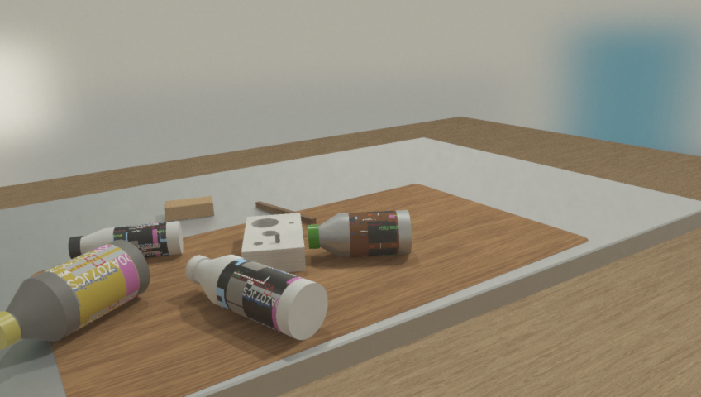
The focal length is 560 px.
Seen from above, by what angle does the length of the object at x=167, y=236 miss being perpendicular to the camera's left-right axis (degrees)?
79 deg
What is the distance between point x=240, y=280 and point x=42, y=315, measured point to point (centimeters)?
17.5 cm
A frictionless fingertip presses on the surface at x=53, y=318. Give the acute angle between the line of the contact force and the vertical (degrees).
87 deg
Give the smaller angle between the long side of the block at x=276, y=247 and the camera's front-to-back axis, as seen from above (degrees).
7 deg
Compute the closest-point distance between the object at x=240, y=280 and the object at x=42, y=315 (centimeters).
3.7 cm
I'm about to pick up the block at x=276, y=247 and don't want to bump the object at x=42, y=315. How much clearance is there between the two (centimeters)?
10.2 cm
